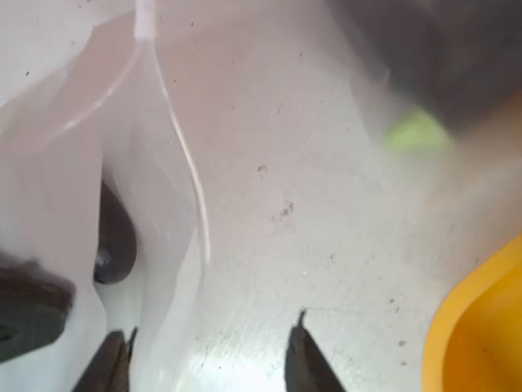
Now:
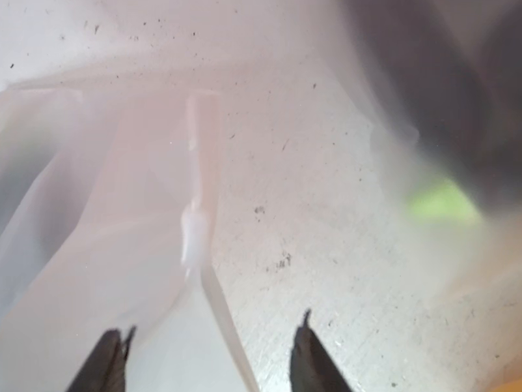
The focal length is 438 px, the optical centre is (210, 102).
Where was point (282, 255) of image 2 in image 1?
[285, 204]
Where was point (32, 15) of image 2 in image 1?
[44, 26]
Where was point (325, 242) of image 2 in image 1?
[321, 186]
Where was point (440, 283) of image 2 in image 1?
[422, 205]
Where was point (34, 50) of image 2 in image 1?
[47, 57]
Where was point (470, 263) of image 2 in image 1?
[445, 184]
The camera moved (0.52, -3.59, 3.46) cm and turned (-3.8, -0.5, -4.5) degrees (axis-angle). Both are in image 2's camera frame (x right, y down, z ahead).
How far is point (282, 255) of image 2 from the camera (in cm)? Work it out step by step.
Same point in image 1: (285, 204)
Lens distortion: small, but non-square pixels can throw off triangulation
Depth ~ 25.1 cm
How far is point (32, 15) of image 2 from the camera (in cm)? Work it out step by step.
Same point in image 1: (44, 26)
Lens distortion: small, but non-square pixels can throw off triangulation
Depth ~ 37.4 cm
